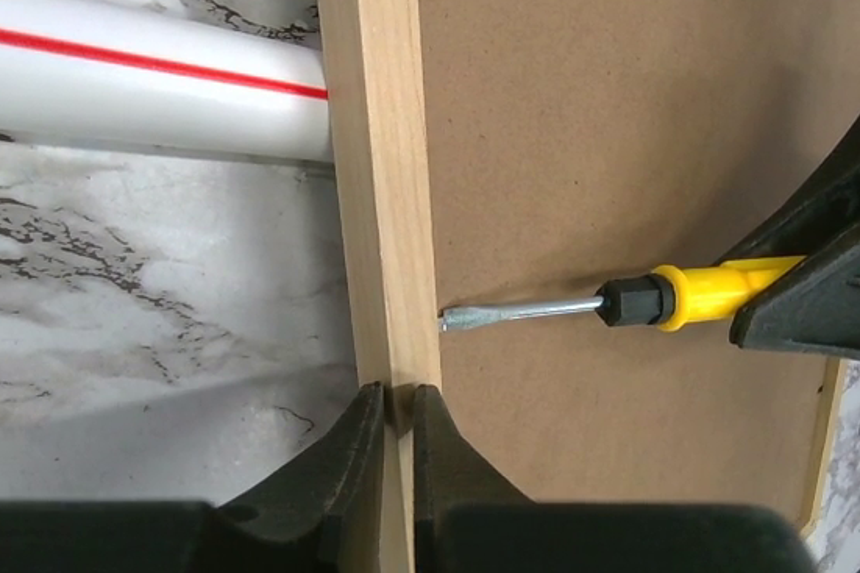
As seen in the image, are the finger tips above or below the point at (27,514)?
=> The finger tips appear above the point at (27,514) in the image.
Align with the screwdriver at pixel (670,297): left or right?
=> From the hand's current position, the screwdriver at pixel (670,297) is to the right.
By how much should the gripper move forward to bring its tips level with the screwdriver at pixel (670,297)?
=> The forward offset of the screwdriver at pixel (670,297) from the gripper's fingertips along the approach axis is 3.4 cm.
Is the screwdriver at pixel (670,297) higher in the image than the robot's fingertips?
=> Yes.
